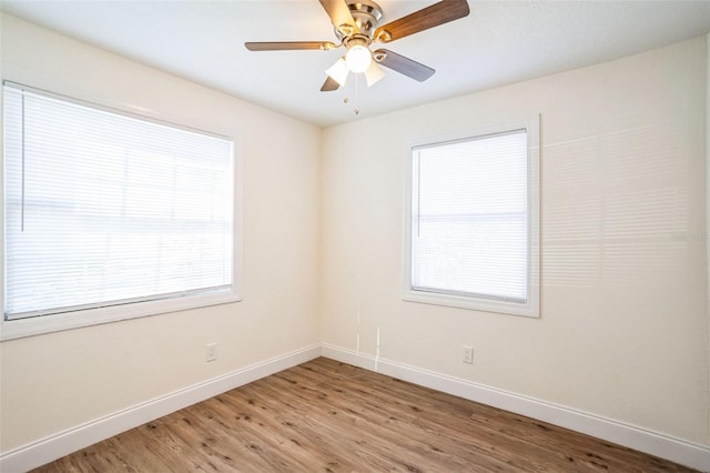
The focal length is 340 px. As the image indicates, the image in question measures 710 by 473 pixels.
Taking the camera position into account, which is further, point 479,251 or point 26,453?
point 479,251

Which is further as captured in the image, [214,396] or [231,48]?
[214,396]

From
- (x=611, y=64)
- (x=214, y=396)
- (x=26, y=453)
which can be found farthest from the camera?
(x=214, y=396)

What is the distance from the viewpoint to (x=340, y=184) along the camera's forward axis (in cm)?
372

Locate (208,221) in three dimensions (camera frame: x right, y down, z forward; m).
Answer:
(-1.24, -0.13, 2.86)

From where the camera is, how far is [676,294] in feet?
6.84

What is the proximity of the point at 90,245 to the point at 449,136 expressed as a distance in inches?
111

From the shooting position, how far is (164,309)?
8.39 feet

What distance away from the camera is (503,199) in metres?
2.72

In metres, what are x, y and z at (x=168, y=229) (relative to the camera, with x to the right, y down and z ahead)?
(-1.44, -0.06, 2.61)

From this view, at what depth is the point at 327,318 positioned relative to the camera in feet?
12.5

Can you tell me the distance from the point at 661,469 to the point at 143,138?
3958 millimetres

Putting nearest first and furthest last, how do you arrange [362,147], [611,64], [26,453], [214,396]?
[26,453] < [611,64] < [214,396] < [362,147]

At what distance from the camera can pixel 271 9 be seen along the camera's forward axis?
1.80 m

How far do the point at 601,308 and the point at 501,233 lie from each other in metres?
0.83

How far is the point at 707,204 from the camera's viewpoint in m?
1.99

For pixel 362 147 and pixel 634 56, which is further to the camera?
pixel 362 147

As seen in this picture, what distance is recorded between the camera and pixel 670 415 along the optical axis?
210cm

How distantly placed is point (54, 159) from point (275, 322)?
215 centimetres

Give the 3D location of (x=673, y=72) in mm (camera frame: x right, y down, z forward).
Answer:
(1973, -1012, 2098)

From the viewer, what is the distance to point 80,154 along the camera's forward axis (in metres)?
2.16

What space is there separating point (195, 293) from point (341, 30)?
88.0 inches

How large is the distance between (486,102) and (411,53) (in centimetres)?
91
